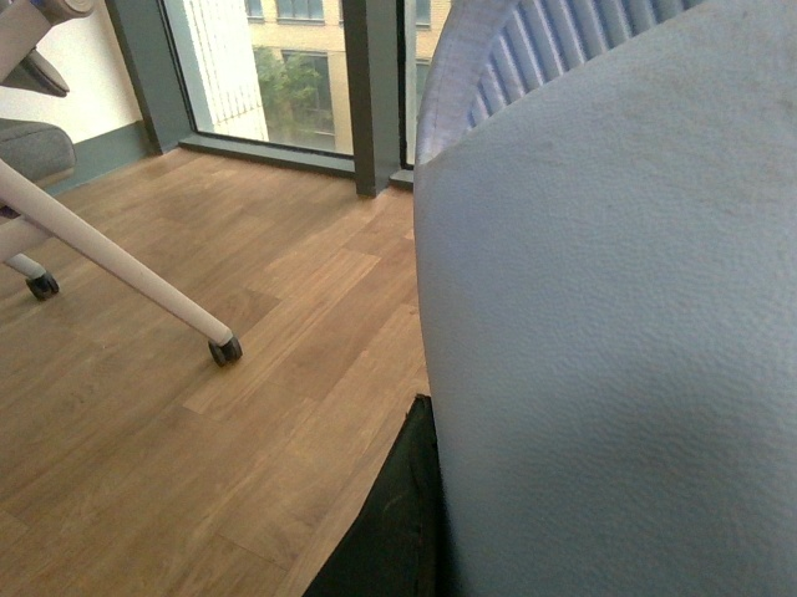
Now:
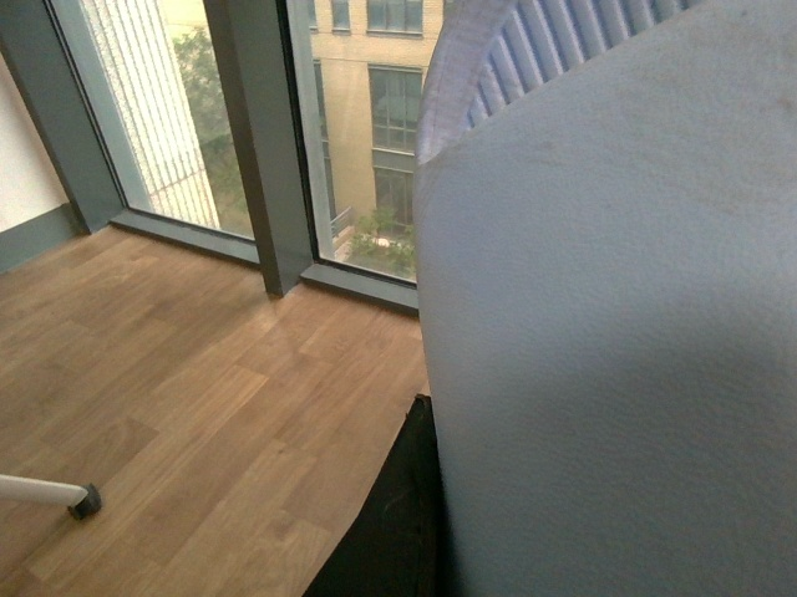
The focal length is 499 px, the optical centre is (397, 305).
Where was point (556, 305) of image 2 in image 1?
moved
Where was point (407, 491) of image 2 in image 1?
on the gripper
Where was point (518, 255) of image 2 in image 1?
moved
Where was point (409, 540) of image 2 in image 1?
on the gripper
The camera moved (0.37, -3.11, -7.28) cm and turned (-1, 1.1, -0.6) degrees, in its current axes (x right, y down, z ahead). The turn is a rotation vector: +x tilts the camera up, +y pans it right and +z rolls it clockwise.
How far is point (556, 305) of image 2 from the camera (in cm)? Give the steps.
Match in image 1: it moved, so can't triangulate
Estimated depth ≈ 6.4 cm
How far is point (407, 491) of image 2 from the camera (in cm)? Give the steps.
Match in image 1: it moves with the camera, so can't triangulate
Estimated depth ≈ 6.7 cm
